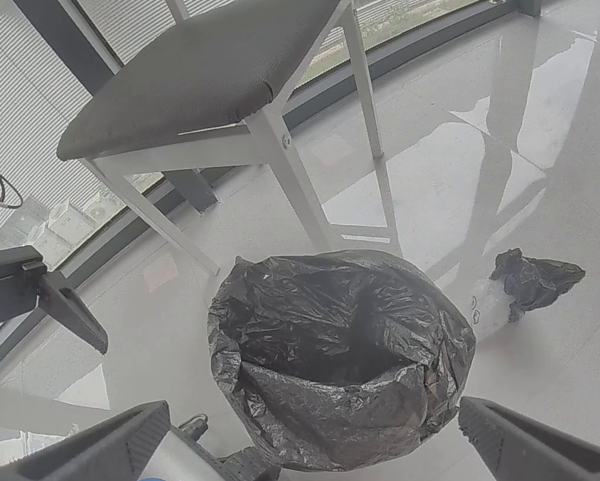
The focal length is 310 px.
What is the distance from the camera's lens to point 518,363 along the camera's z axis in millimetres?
413

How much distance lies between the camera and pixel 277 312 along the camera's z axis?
13.63 inches

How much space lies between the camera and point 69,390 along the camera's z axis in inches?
27.43

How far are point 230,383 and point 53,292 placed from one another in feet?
0.57

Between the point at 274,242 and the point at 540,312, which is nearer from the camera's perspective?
the point at 540,312

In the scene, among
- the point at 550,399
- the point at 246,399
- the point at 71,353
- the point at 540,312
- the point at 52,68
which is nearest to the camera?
the point at 246,399

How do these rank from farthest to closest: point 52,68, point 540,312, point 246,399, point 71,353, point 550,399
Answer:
point 71,353
point 52,68
point 540,312
point 550,399
point 246,399

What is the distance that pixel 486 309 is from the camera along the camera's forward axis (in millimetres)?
423

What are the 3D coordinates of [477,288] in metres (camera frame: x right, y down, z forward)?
(0.324, 0.086, 0.506)

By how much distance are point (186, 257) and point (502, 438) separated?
2.683ft

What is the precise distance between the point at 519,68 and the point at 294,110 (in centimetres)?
73.8

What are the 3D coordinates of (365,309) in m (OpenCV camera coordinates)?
(0.070, 0.074, 0.320)

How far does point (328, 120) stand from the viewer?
2.948 ft

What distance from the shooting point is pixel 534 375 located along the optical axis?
0.39m

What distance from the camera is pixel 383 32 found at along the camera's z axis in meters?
0.91

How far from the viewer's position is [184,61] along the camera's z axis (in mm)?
335

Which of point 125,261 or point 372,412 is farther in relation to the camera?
point 125,261

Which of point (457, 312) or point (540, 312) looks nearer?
point (457, 312)

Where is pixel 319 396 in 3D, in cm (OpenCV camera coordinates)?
(1.5, 13.0, 23.9)

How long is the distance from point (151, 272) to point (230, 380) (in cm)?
64.2

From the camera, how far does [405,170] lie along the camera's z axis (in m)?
0.70

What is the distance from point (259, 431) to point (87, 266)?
896 millimetres

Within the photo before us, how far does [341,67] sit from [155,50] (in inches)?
25.83
